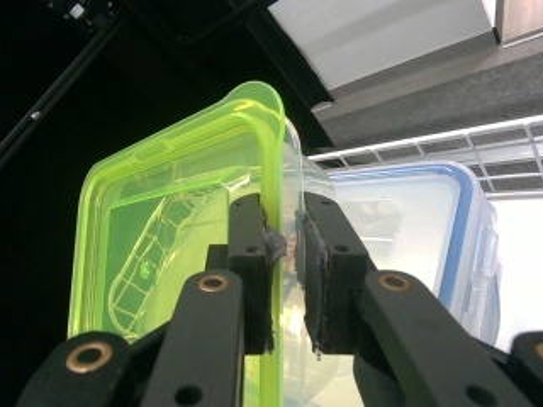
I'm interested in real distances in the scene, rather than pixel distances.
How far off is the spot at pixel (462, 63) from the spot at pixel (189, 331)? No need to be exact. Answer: 177 cm
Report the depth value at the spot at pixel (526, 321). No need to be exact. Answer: 17 cm
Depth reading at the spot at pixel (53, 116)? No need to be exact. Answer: 105 cm
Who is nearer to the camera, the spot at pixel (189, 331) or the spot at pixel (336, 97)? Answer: the spot at pixel (189, 331)
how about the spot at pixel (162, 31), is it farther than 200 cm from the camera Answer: no
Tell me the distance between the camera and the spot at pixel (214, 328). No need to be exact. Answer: 6 cm
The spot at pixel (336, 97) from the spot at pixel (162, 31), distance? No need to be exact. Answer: 98 cm
